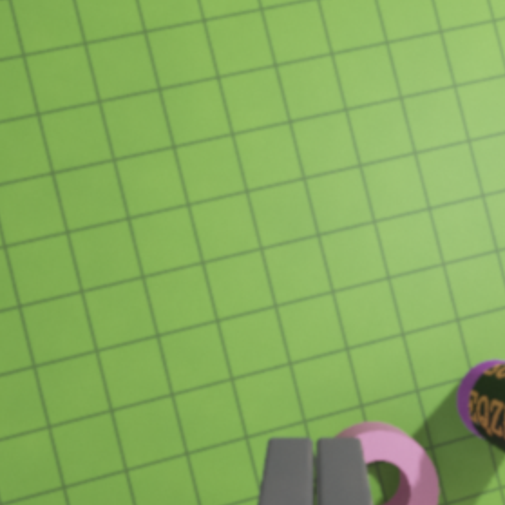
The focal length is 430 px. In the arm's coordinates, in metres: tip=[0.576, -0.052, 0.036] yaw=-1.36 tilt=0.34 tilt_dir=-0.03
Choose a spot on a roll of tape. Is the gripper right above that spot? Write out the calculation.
Roll of tape: pixel (411, 489)
Where the gripper would land: (297, 395)
Offset right in the image ≈ 0.055 m
Offset up in the image ≈ -0.044 m
Image right, in the arm's axes = (cos(yaw), sin(yaw)) = (cos(-1.36), sin(-1.36)) = (0.209, -0.978)
Image up, in the arm's axes = (-sin(yaw), cos(yaw)) = (0.978, 0.209)
Move = offset right × image right + offset up × image up = 0.055 × (0.209, -0.978) + (-0.044) × (0.978, 0.209) = (-0.032, -0.063) m
Goal = tip + move = (0.576, -0.052) + (-0.032, -0.063) = (0.544, -0.115) m
Length of the move = √((-0.032)² + (-0.063)²) = 0.071 m
Lined up (within 0.02 m)? 0.071 ≥ 0.02, so no
